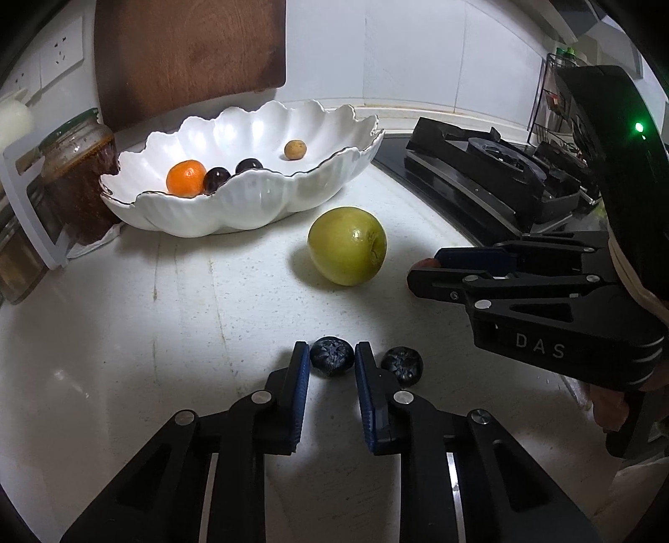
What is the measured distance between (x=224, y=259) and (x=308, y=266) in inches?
2.54

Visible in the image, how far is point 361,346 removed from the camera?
11.5 cm

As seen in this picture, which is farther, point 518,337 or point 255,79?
point 255,79

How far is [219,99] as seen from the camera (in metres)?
0.278

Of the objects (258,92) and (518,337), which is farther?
(258,92)

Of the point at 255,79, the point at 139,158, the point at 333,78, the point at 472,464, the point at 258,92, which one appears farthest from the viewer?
the point at 333,78

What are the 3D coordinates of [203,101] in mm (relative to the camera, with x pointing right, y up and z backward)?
(-184, 264, -267)

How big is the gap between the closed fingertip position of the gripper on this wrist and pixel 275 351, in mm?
31

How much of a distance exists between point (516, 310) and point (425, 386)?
66 millimetres

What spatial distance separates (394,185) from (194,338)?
0.240 m

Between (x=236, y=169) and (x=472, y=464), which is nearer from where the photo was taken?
(x=472, y=464)

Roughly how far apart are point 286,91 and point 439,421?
0.437 metres

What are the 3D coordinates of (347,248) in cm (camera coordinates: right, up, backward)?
(0.8, 1.9, -13.7)

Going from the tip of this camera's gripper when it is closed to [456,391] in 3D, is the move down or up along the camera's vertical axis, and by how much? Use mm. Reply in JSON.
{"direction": "down", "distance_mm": 24}

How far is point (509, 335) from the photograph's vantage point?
74 millimetres

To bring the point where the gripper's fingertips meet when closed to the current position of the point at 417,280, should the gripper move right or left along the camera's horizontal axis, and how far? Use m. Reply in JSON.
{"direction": "right", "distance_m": 0.051}

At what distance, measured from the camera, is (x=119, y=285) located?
6.37 inches

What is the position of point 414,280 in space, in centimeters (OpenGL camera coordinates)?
(5.0, 0.2, -14.9)

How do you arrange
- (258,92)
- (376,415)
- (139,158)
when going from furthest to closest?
(258,92) > (139,158) > (376,415)

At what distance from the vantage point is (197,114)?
27.9 centimetres

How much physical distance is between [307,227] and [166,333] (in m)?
0.135

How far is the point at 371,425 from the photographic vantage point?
0.220 feet

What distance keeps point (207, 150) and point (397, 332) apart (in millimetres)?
324

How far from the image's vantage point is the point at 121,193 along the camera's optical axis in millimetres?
166

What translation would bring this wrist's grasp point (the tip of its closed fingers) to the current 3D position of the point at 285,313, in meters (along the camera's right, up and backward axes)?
(-0.027, 0.017, -0.021)

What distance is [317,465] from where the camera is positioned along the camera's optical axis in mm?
97

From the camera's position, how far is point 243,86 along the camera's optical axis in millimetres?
257
